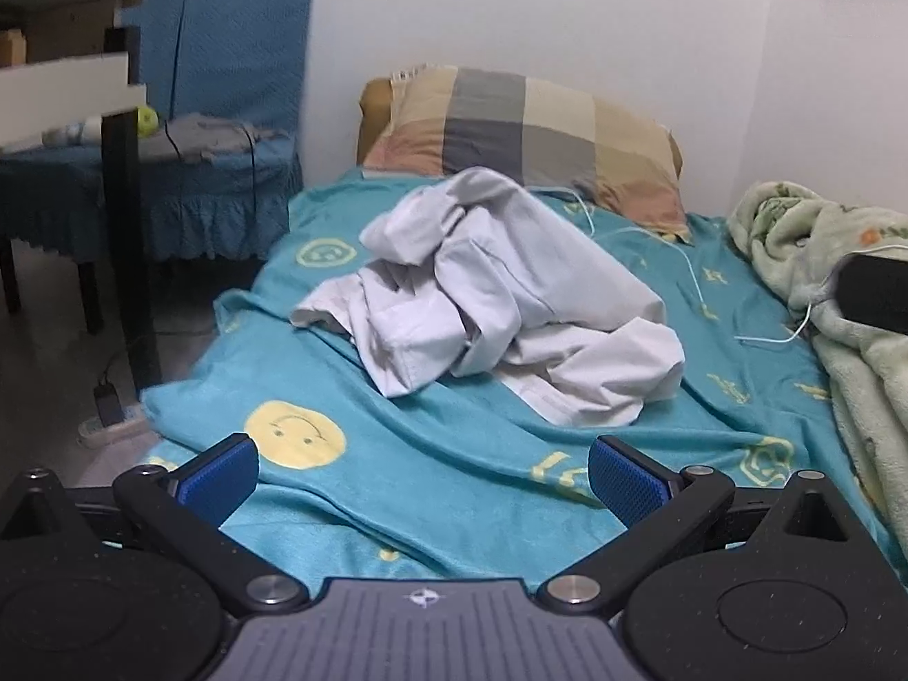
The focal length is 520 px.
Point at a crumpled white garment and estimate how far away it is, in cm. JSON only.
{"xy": [503, 305], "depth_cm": 40.2}
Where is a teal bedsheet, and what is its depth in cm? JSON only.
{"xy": [420, 457], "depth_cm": 33.9}
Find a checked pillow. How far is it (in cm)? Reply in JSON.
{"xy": [523, 133], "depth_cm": 107.4}
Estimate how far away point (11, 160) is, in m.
0.864
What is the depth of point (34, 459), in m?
0.716
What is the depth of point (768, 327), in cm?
64.9
